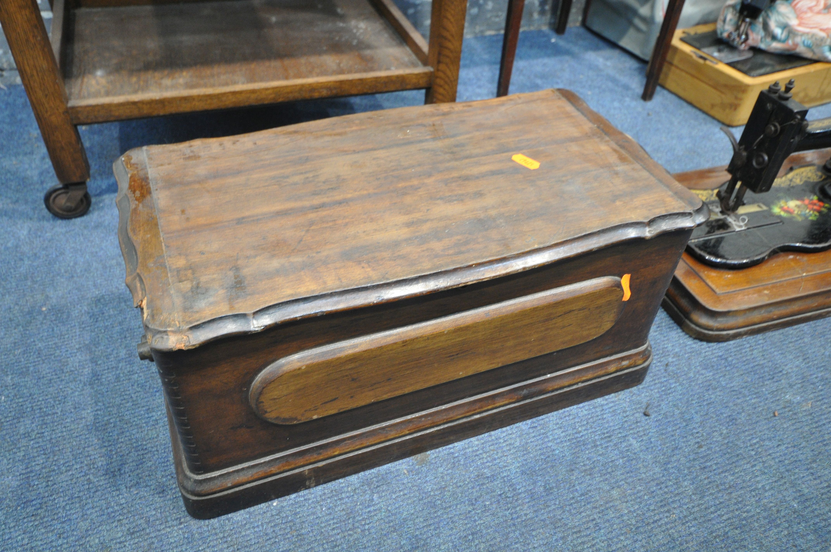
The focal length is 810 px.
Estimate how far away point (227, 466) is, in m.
0.674
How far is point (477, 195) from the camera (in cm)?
69.1
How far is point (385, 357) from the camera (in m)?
0.645
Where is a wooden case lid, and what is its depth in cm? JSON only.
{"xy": [376, 210], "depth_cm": 67.2}
